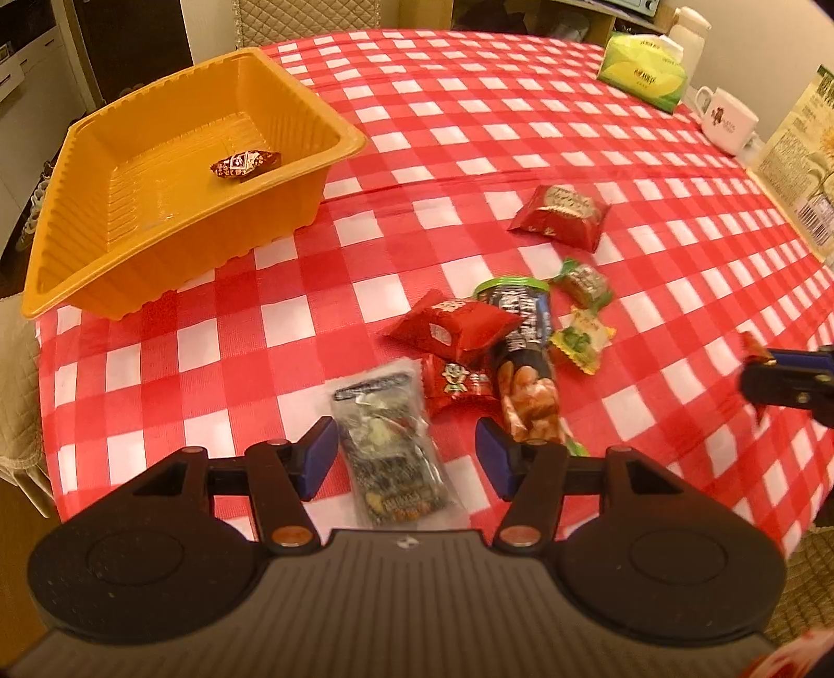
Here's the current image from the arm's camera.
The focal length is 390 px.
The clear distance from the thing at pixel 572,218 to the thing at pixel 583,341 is 1.7 inches.
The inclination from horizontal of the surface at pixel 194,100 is 75 degrees.
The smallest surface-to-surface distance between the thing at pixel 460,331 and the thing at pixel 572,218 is 3.0 inches.
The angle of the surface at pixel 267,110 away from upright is 15 degrees.
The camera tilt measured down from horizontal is 61 degrees.
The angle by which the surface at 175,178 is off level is 1 degree.
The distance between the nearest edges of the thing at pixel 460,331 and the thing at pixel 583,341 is 1.1 inches.
